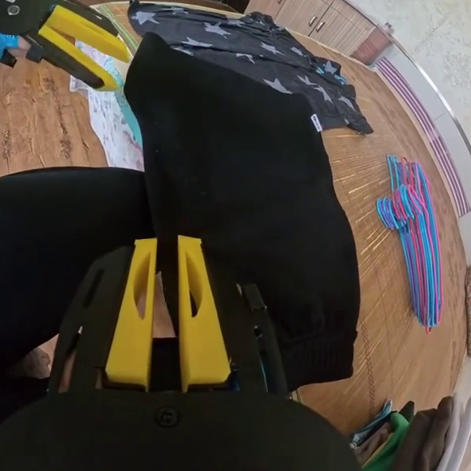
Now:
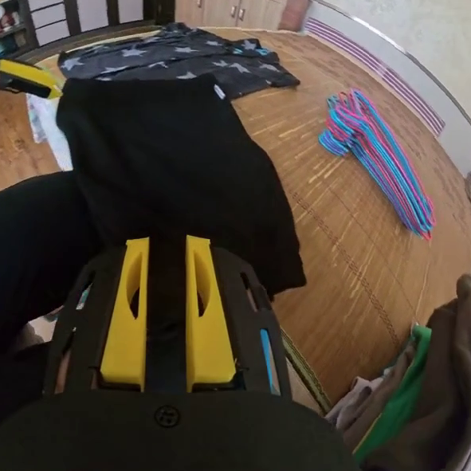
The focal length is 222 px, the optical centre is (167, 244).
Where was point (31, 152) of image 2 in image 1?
[58, 97]
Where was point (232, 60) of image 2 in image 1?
[315, 80]
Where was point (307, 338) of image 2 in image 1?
[316, 403]
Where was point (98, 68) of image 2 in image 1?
[177, 35]
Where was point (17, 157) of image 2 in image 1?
[42, 97]
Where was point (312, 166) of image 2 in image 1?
[366, 235]
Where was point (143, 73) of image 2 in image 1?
[229, 61]
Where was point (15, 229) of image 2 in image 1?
[59, 250]
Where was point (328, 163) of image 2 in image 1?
[378, 235]
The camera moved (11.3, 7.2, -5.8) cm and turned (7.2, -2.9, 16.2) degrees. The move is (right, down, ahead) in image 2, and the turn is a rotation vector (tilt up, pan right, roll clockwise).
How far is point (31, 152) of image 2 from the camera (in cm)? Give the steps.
Match in image 1: (58, 97)
Lens distortion: too large to triangulate
Depth ~ 118.5 cm
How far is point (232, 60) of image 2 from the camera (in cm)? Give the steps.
Match in image 1: (315, 80)
Lens distortion: too large to triangulate
Depth ~ 60.3 cm
